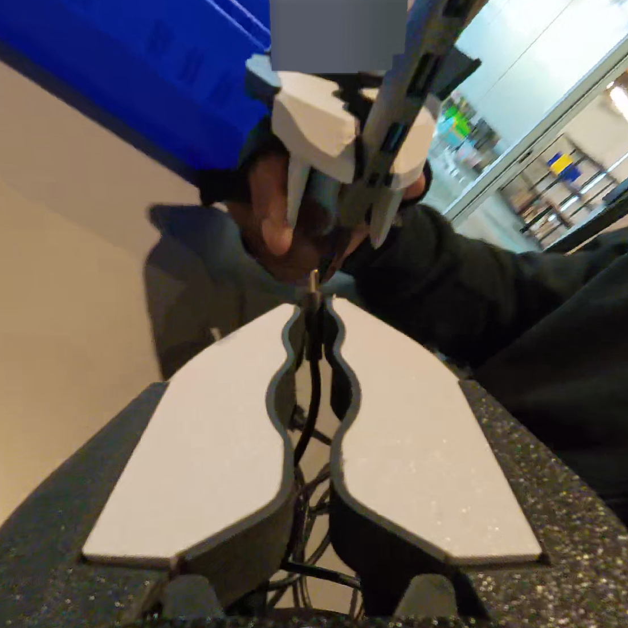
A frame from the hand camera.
[request] Report the depth value at the surface at (570,61).
[reply] roughly 337.4 cm
[request] Camera distance of the surface at (535,362)?
[reply] roughly 36.5 cm
[request] Distance between the surface at (520,55) and the surface at (570,61) please
[reply] roughly 48.8 cm
[request] what depth is the surface at (118,172) at
[reply] roughly 29.8 cm
[request] When you look at this picture and think about how far things are from the camera, which would you say is nearer, the surface at (212,110) or the surface at (180,344)?
[reply] the surface at (180,344)
